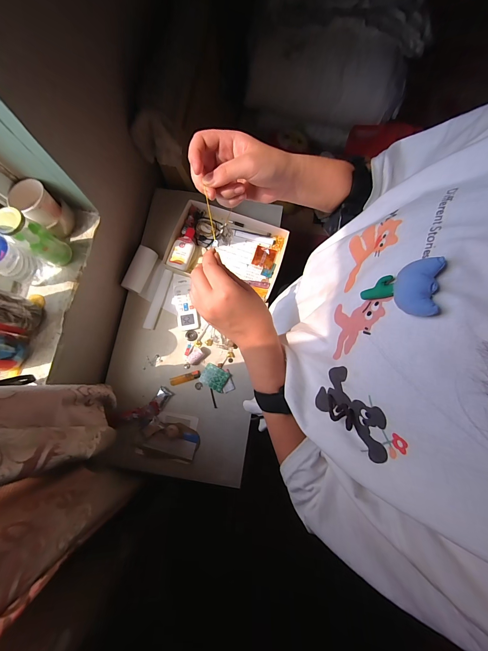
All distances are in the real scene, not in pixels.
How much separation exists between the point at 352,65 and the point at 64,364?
4.083ft

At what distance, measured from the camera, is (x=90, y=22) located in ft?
2.33

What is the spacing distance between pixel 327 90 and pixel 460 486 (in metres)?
1.22

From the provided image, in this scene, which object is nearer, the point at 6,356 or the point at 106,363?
the point at 6,356

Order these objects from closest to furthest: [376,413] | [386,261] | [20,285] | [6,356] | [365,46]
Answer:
1. [376,413]
2. [386,261]
3. [6,356]
4. [20,285]
5. [365,46]

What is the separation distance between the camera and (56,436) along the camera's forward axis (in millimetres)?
375

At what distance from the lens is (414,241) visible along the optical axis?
9.00 inches

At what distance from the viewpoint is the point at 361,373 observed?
23.4 cm

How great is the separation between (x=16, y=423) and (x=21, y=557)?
162 mm

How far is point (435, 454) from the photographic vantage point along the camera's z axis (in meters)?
0.19

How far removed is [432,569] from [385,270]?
0.23 meters

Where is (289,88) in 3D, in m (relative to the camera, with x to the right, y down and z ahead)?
(0.156, -0.819, 0.934)

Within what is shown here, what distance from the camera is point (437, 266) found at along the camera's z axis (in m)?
0.20

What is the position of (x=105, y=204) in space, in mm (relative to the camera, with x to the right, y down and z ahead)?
(-345, -300, 674)

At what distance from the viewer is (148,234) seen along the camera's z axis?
0.84 metres

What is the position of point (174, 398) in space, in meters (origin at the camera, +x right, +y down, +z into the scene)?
(-0.180, 0.189, 0.704)

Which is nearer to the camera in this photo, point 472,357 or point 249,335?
point 472,357

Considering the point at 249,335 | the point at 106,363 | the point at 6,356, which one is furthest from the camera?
the point at 106,363

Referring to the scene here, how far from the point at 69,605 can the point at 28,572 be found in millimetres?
261

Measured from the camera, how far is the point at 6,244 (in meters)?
0.46

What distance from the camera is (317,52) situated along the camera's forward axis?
2.844ft

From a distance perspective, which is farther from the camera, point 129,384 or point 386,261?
point 129,384

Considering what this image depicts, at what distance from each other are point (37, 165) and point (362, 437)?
26.03 inches
